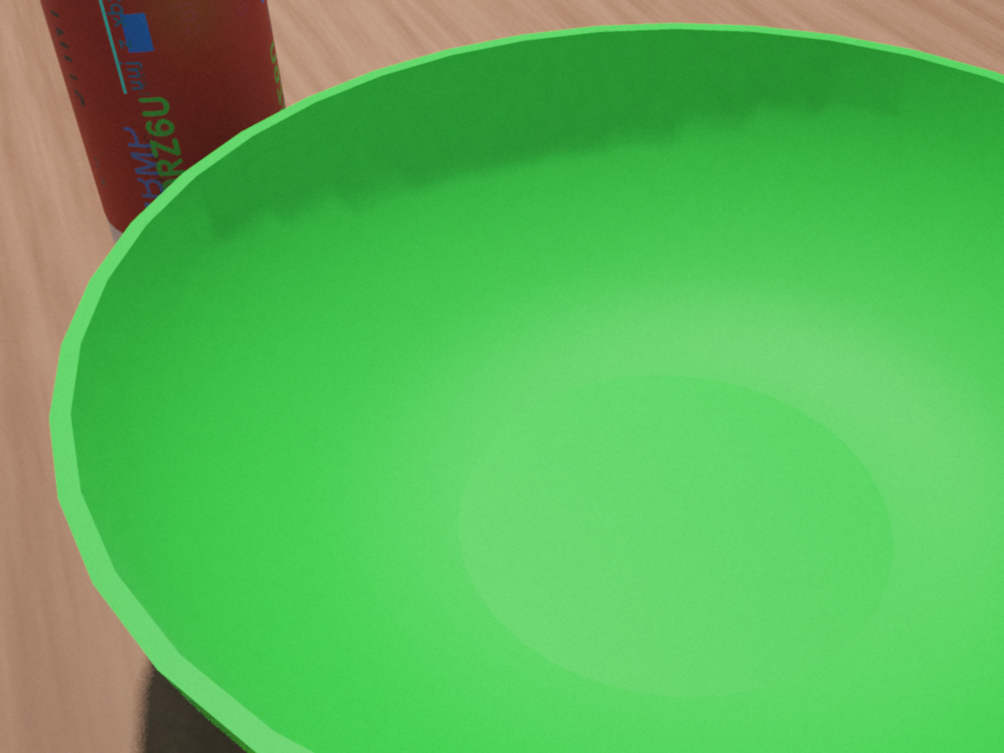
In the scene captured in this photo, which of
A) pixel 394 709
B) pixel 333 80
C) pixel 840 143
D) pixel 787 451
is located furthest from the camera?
pixel 333 80

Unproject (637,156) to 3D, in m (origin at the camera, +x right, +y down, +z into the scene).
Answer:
(0.030, -0.049, 0.269)

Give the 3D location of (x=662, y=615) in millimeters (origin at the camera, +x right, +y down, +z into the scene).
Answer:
(27, 41, 206)

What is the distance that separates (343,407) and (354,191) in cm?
4.7

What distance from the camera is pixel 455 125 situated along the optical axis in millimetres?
261

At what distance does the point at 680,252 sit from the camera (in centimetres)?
26.7

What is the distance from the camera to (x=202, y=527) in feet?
0.636

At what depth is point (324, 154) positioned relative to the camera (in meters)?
0.247

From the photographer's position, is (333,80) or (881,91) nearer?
(881,91)

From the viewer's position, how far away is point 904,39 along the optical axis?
1.230ft

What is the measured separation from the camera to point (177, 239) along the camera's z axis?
8.58 inches

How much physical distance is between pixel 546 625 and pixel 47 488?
10.7 cm

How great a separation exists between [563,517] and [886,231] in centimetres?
9.5

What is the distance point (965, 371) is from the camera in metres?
0.236

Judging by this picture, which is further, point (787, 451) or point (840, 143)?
point (840, 143)

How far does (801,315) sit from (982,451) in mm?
49

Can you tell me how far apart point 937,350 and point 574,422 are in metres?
0.074

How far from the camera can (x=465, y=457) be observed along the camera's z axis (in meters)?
0.236

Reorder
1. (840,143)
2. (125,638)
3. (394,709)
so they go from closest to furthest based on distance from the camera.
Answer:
(394,709) < (125,638) < (840,143)

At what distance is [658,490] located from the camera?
22.8 centimetres

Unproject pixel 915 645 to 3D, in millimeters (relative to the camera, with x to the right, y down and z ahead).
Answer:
(68, 44, 198)

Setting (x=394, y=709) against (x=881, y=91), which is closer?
(x=394, y=709)
